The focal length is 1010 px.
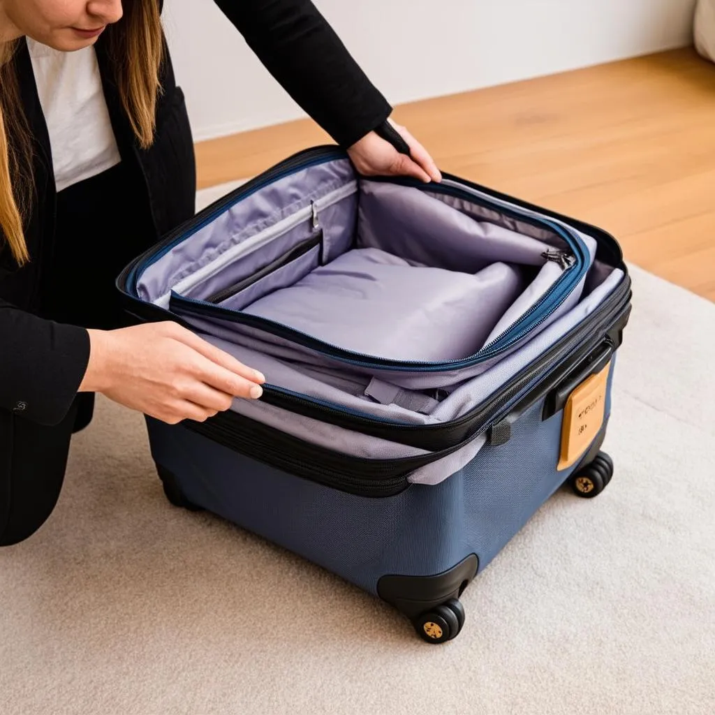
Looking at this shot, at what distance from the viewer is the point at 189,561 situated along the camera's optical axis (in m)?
1.32

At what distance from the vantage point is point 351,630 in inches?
47.8

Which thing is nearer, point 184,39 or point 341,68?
point 341,68

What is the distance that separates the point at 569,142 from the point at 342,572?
1.65 m

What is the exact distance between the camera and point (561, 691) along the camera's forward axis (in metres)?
1.13

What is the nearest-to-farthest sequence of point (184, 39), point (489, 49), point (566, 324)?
point (566, 324) → point (184, 39) → point (489, 49)

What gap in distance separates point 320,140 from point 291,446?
1604 millimetres

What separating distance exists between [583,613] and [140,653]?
1.74 feet

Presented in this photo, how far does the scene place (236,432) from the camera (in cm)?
114

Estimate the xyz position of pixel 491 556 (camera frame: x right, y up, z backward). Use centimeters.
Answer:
(16, -24, -122)

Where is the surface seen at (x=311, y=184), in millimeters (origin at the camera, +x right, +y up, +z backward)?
(-65, 241, -1414)

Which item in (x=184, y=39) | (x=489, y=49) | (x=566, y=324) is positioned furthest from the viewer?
(x=489, y=49)

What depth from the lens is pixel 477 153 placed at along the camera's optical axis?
2.49 metres

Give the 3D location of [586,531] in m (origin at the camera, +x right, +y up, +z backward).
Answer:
(0.30, -0.23, -1.34)

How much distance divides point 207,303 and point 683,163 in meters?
1.61

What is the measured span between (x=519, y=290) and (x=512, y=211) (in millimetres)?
105

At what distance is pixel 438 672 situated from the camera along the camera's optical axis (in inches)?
45.5

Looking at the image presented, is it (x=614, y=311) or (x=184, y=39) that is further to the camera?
(x=184, y=39)

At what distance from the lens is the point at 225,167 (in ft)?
8.00

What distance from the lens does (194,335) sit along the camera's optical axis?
1.01 m

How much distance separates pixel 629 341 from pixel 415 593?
29.8 inches

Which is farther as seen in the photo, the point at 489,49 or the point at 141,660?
the point at 489,49

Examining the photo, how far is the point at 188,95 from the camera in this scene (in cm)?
250
